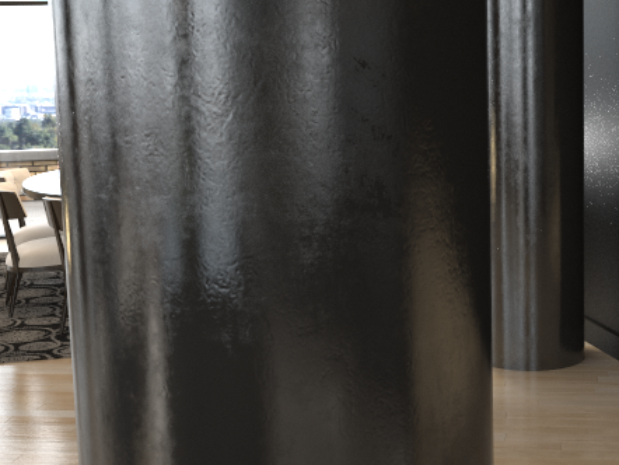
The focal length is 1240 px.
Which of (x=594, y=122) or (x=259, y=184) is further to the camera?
(x=594, y=122)

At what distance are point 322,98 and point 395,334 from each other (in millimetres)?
450

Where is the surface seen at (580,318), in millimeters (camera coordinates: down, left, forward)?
(433, -1361, 6125)

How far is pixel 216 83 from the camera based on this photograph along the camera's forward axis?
80.8 inches

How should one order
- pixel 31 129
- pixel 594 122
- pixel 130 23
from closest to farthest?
pixel 130 23, pixel 594 122, pixel 31 129

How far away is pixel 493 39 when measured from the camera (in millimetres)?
5885

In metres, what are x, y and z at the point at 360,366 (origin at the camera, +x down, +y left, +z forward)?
(0.24, -0.09, 2.20)

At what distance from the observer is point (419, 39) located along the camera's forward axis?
220cm

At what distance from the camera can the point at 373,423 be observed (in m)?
2.22

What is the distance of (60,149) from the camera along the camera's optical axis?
2198 mm

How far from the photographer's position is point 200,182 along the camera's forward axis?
2075 mm

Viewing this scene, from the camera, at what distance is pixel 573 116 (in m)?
5.93

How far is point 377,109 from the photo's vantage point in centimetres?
215

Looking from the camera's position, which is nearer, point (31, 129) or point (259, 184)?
point (259, 184)

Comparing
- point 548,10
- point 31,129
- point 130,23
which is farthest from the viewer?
point 31,129

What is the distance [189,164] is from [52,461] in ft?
10.7

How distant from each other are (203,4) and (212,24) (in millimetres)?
34

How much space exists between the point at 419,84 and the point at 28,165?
9.28m

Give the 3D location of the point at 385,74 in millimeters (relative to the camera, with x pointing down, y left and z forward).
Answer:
(-276, -134, 2158)

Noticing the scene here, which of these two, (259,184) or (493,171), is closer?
(259,184)

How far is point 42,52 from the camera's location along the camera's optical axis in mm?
10980

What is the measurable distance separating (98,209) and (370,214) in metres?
0.46

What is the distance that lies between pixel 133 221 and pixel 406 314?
0.52 metres
